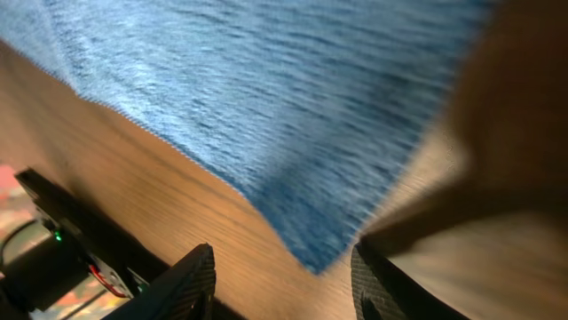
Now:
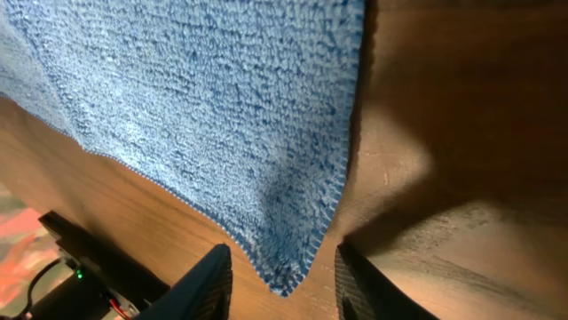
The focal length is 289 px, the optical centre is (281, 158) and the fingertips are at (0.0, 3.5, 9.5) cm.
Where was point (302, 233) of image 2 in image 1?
[344, 204]
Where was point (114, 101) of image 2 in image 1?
[122, 35]
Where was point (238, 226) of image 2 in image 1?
[259, 192]
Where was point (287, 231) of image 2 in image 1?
[323, 200]
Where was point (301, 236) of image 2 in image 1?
[343, 207]
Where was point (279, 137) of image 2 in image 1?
[339, 82]
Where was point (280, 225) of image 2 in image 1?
[315, 193]
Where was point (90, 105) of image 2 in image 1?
[90, 39]
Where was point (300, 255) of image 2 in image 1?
[340, 229]
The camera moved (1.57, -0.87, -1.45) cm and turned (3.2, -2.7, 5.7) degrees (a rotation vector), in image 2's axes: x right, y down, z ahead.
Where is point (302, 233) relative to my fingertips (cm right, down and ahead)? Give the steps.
Match in image 1: (344, 204)
Lens distortion: small
Without the rotation = (344, 204) rotated by (-3.2, 2.7, -5.7) degrees = (364, 214)
Disparity in x = 364 - 302 = 62 px
Pixels from centre = 364 - 281 = 83 px
Depth = (focal length × move right - pixels from centre × move ahead) / disparity = (289 × 1.57 - 83 × (-1.45)) / 62 = (453.73 - (-120.35)) / 62 = 574.08 / 62 = 9.3 cm
Right of the camera = (x - centre x) × depth / focal length = (302 - 281) × 9.3 / 289 = 0.7 cm
Down from the camera = (y - centre y) × depth / focal length = (233 - 158) × 9.3 / 289 = 2.4 cm
From the fingertips = (right, down, depth) - fingertips = (0.7, 2.4, 9.3) - (0.0, 3.5, 9.5) = (0.7, -1.1, -0.2) cm
Between the fingers? maybe
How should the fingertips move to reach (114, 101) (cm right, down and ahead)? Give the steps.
Match in image 1: (122, 35)
Lens distortion: small
Without the rotation = (122, 35) rotated by (-3.2, 2.7, -5.7) degrees = (132, 71)
Disparity in y = 71 - 101 = -30 px
Pixels from centre = 71 - 158 = -87 px
Depth = (focal length × move down - pixels from centre × move ahead) / disparity = (289 × (-0.87) - (-87) × (-1.45)) / (-30) = (-251.43 - 126.15) / (-30) = -377.58 / (-30) = 12.6 cm
Right of the camera = (x - centre x) × depth / focal length = (114 - 281) × 12.6 / 289 = -7.3 cm
Down from the camera = (y - centre y) × depth / focal length = (101 - 158) × 12.6 / 289 = -2.5 cm
From the fingertips = (right, down, depth) - fingertips = (-7.3, -2.5, 12.6) - (0.0, 3.5, 9.5) = (-7.3, -6.0, 3.1) cm
Between the fingers? no
